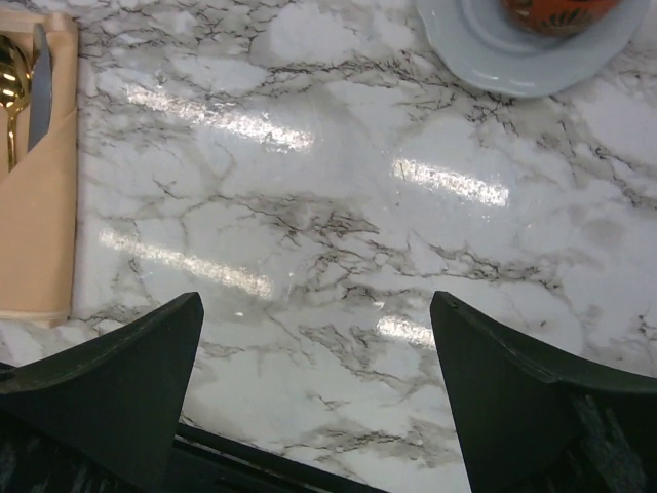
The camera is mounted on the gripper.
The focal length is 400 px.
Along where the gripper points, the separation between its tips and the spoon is 0.212 metres.
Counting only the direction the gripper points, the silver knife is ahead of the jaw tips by 0.220 metres.
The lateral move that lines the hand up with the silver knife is 0.213 metres left.
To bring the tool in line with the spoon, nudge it left.
